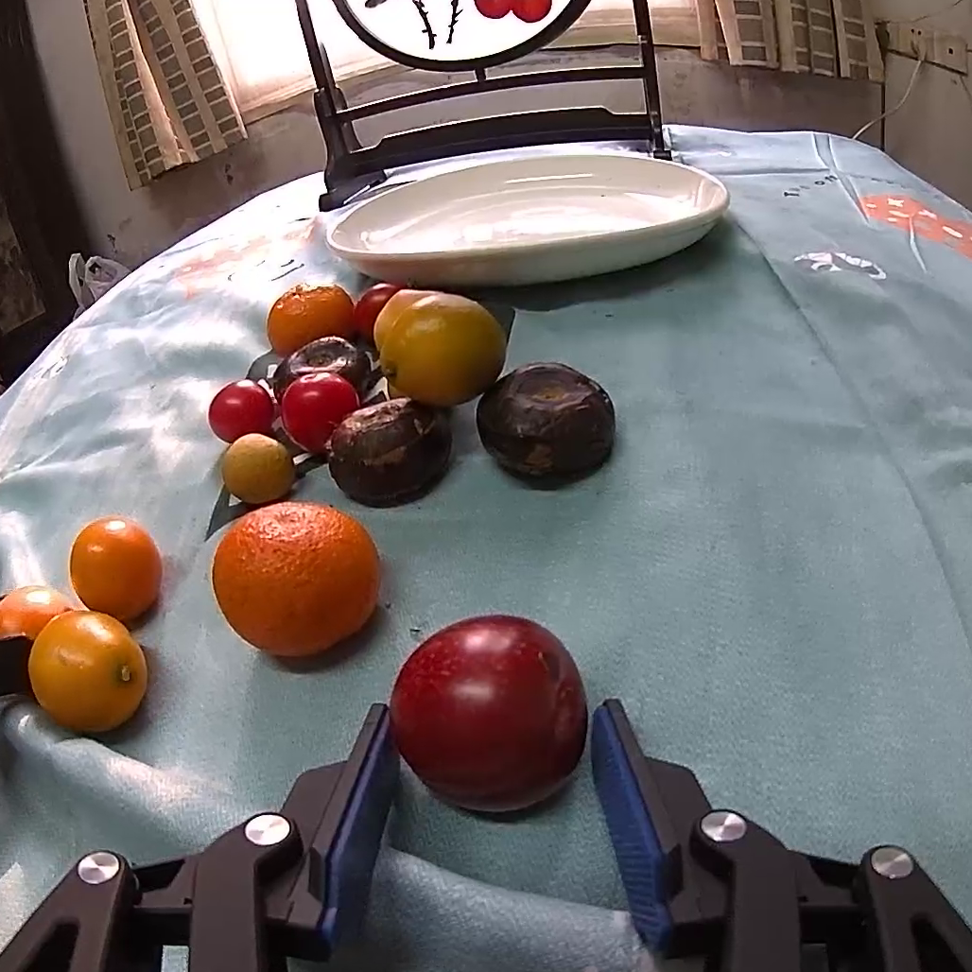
Is the breadth of the plum smaller than 2 cm? True or false?
false
The plate or the plum: which one is farther away from the camera?
The plate is more distant.
